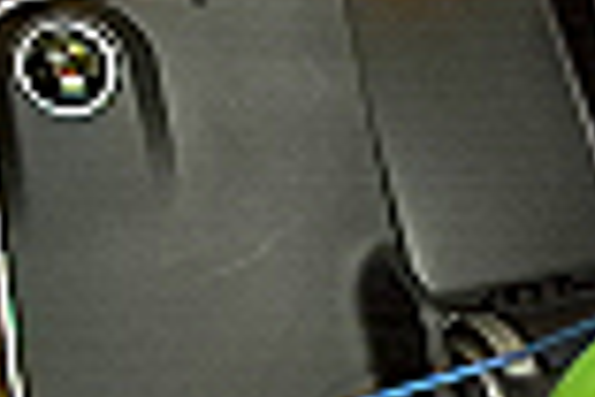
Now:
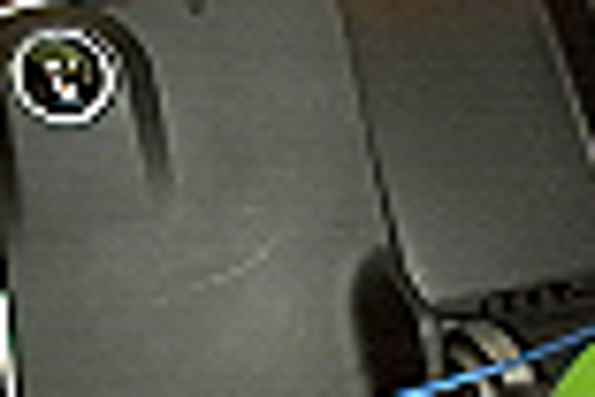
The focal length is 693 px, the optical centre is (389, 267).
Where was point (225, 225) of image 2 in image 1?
[229, 217]
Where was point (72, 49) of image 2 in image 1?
[77, 41]
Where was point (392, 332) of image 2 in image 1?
[397, 323]
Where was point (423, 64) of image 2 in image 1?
[426, 57]
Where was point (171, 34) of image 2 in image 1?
[175, 26]
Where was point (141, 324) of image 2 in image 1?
[145, 316]
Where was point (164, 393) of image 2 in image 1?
[169, 385]
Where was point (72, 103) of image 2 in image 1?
[77, 95]
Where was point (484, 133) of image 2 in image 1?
[488, 125]
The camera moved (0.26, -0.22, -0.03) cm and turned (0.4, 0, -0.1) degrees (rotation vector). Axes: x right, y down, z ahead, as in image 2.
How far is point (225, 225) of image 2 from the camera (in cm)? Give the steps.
Match in image 1: (229, 217)
Lens distortion: small
Corrected for the turn = (229, 217) rotated by (-0.4, 0, 0.1) degrees = (229, 222)
Parallax in x = 229 - 225 = 4 px, too small to triangulate
Estimated depth ~ 41.3 cm
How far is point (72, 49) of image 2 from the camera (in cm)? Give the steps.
Match in image 1: (77, 41)
Lens distortion: small
Corrected for the turn = (77, 41) rotated by (-0.4, 0, 0.1) degrees = (78, 46)
Parallax in x = 78 - 72 = 6 px, too small to triangulate
Estimated depth ~ 39.9 cm
